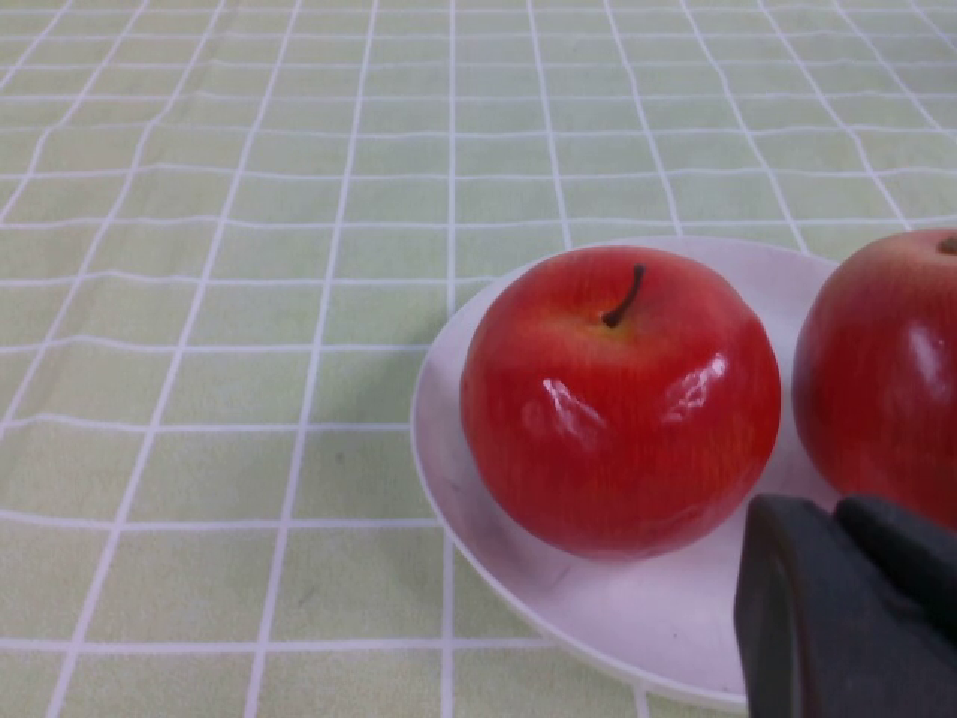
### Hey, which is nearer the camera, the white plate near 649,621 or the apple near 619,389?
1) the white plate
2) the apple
2) the apple

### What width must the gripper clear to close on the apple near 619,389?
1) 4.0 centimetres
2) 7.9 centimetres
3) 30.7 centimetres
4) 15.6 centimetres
2) 7.9 centimetres

